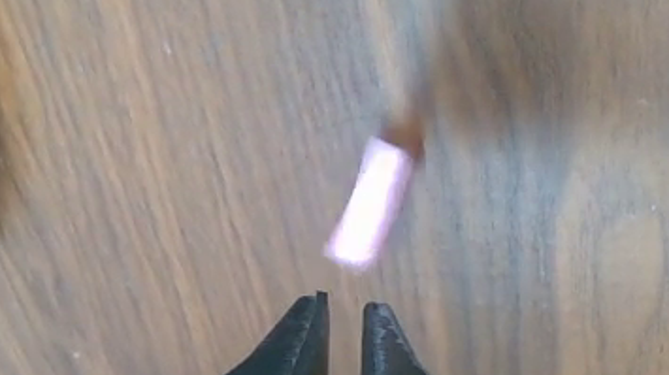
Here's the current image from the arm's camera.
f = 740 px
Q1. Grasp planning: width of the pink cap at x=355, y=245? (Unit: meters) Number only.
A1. 0.013

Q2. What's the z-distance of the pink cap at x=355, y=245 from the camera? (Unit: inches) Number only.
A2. 7.8

